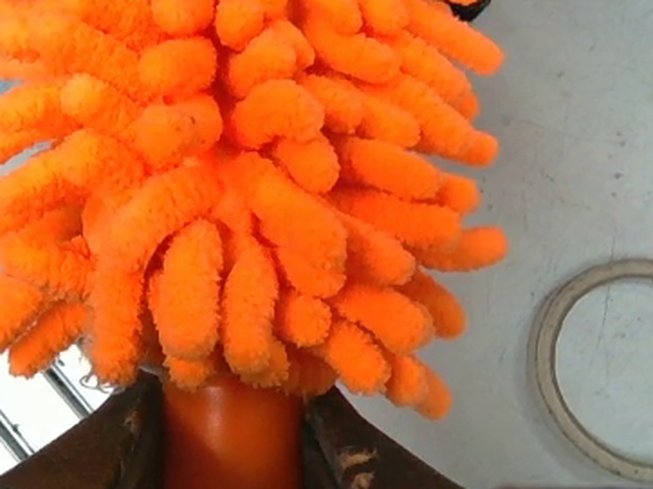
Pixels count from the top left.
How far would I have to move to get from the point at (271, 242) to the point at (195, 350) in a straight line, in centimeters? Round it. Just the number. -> 2
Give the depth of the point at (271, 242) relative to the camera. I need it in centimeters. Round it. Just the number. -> 11
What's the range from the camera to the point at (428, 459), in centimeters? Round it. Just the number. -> 29
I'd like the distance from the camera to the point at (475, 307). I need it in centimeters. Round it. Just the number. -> 31
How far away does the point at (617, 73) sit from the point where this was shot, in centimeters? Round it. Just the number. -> 35
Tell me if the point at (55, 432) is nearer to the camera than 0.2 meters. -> No.
